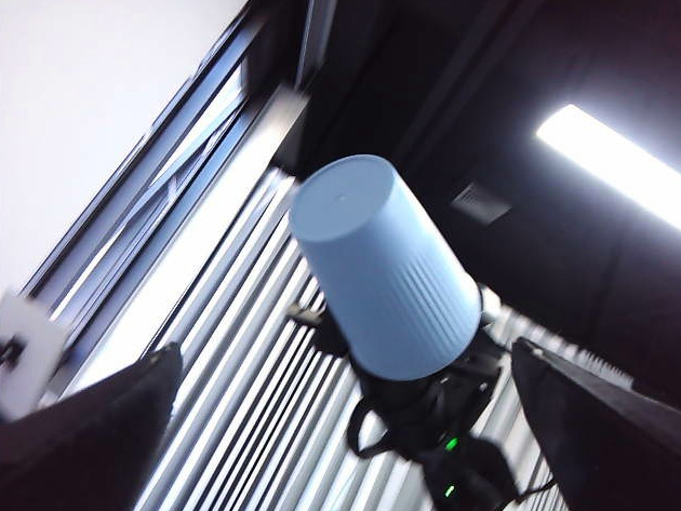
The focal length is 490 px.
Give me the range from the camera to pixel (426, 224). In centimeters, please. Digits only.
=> 26.8
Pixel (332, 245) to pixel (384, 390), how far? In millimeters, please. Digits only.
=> 140
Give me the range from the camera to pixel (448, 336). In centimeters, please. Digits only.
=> 27.4
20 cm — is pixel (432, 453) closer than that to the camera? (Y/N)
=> N
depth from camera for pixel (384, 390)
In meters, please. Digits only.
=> 0.341
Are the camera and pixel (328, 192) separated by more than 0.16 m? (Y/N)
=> Y
